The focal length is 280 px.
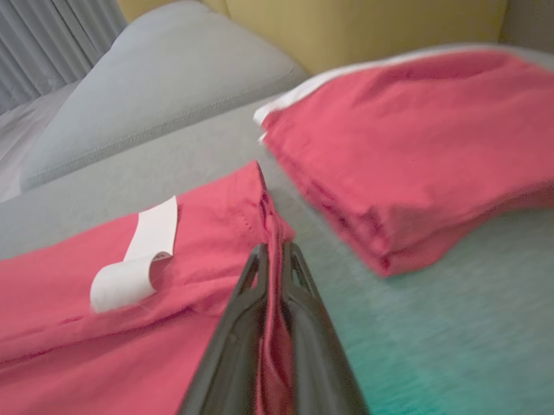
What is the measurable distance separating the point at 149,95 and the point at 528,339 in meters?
0.57

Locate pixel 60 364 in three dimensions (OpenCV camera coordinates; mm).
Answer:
(-92, 67, 112)

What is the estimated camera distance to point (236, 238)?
13.0cm

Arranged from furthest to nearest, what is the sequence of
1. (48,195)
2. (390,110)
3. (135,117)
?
(135,117)
(48,195)
(390,110)

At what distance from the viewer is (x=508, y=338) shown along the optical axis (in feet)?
0.32

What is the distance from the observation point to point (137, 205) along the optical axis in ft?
0.67

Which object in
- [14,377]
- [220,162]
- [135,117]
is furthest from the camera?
[135,117]

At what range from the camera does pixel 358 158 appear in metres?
0.15

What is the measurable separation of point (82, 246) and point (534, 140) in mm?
226

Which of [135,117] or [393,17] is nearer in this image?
[393,17]

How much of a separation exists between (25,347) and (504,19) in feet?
2.33

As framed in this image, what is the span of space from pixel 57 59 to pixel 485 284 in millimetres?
3966

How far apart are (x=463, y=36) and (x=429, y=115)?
450 millimetres

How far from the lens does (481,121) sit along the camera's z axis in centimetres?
13.3

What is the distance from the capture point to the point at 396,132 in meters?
0.15

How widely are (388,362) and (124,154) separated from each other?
306mm

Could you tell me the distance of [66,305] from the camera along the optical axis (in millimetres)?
129

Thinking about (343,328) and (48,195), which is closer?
(343,328)

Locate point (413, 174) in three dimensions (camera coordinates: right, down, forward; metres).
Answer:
(0.061, -0.015, 0.130)

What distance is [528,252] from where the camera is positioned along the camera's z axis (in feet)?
0.39

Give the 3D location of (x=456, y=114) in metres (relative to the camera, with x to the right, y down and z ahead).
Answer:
(0.085, -0.044, 0.139)

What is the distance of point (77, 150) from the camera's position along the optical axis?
461mm

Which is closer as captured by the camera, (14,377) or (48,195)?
(14,377)
